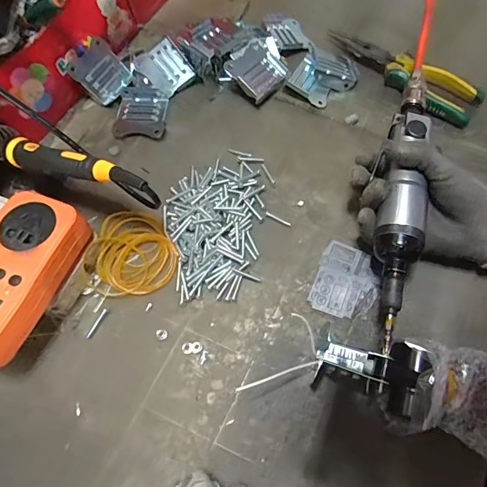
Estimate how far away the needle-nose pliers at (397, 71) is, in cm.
46.2
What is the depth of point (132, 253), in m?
0.345
